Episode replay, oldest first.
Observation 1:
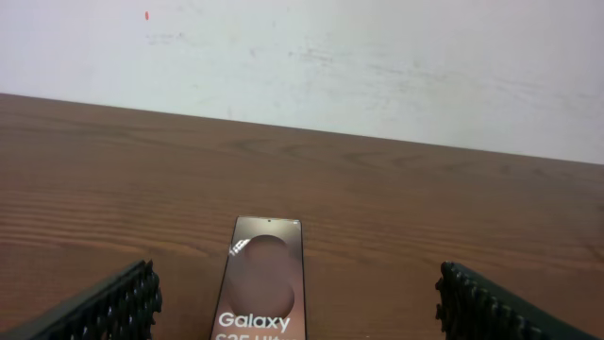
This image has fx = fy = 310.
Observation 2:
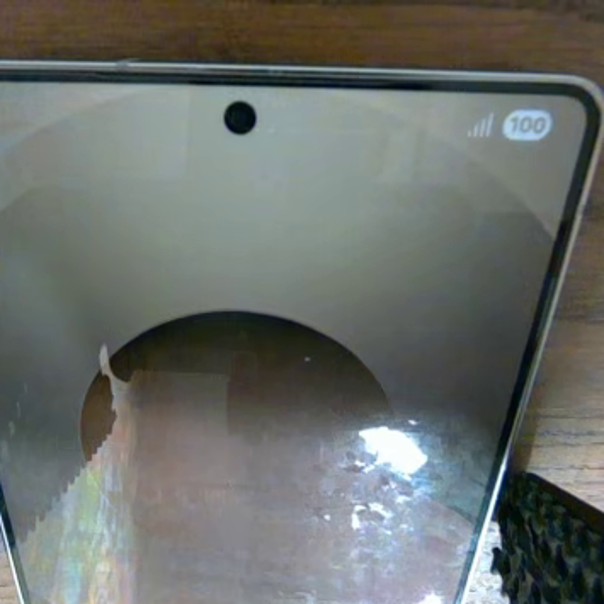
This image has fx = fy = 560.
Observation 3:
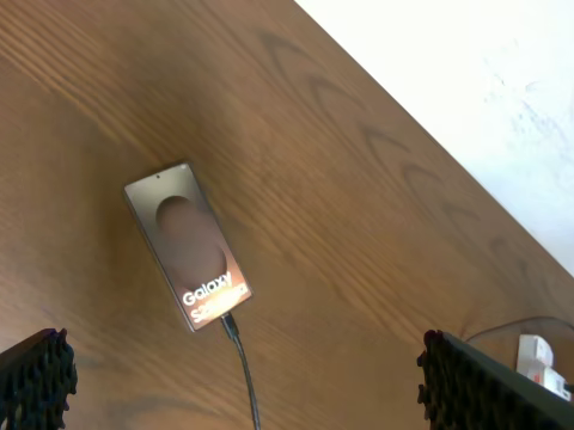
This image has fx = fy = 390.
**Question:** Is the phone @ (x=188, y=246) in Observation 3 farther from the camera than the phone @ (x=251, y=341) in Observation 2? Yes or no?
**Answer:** Yes

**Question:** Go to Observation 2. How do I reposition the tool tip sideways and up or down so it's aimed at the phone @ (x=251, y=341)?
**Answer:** Right: 0.0 cm, up: 3.4 cm

